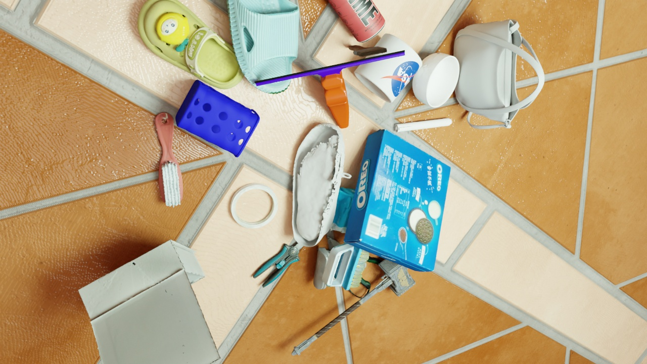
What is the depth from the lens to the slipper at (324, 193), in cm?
91.5
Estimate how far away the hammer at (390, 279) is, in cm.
104.2
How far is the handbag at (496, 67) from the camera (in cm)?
88.1
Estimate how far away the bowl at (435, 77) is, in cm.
91.6
